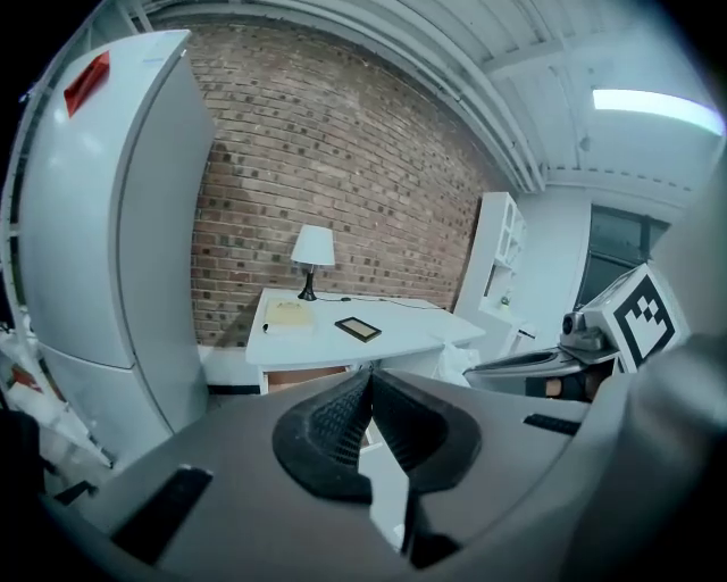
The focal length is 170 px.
Prompt: Which of the surface at (448, 392) and the surface at (375, 348) is at the front, depth-wise?
Response: the surface at (448, 392)

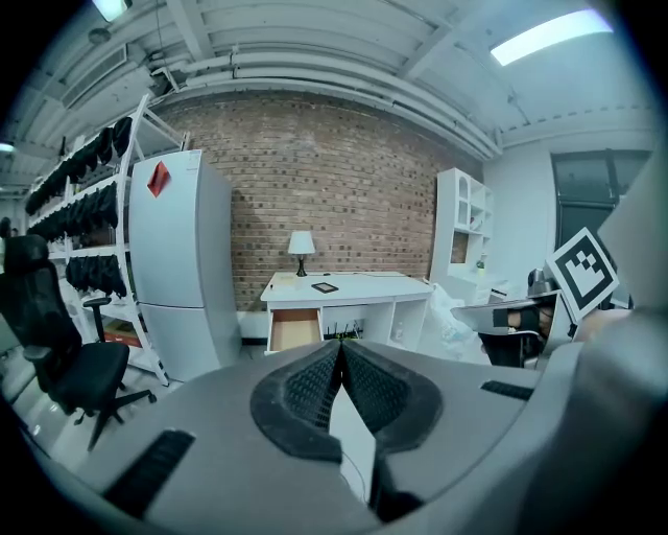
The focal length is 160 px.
Prompt: Which of the surface at (398, 276) and the surface at (416, 255) is at the front, depth-wise?
Response: the surface at (398, 276)

